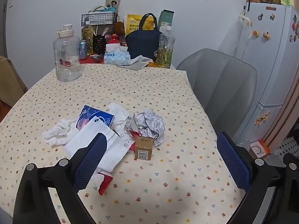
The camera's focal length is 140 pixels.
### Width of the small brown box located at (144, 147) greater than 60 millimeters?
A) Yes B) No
B) No

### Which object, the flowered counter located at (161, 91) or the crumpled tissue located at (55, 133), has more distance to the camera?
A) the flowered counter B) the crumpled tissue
A) the flowered counter

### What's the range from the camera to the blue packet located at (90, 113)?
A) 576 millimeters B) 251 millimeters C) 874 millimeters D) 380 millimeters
B) 251 millimeters

